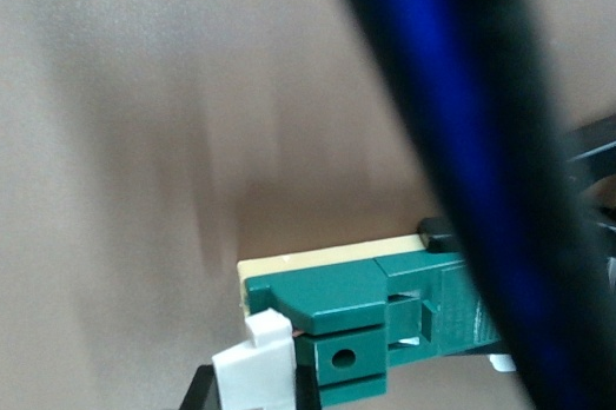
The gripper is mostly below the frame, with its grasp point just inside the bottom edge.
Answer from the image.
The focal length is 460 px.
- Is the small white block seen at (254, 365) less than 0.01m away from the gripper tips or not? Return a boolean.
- False
